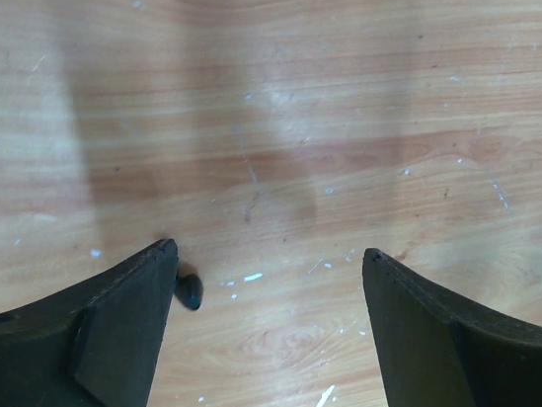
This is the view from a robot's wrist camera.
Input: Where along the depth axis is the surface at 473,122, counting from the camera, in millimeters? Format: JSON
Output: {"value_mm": 183}
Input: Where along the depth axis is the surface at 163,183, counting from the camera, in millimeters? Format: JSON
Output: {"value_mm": 155}
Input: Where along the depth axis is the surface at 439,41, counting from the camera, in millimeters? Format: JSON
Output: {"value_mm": 163}
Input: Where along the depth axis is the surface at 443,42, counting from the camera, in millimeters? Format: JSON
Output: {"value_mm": 163}
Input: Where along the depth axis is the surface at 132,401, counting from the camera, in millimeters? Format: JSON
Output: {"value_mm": 107}
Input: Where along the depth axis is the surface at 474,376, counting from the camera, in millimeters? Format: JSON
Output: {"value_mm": 66}
